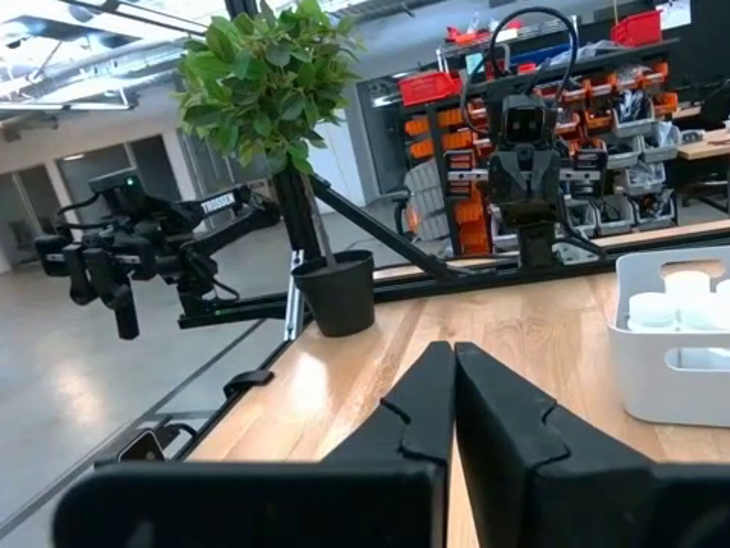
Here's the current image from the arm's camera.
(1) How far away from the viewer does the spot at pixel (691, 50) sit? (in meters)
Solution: 3.379 meters
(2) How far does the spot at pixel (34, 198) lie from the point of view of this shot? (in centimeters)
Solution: 521.2 centimeters
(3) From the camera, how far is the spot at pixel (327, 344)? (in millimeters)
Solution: 685 millimeters
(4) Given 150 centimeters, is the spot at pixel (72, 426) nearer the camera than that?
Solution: no
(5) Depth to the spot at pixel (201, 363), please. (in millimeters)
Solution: 3227 millimeters
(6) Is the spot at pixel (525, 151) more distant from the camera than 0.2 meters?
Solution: yes
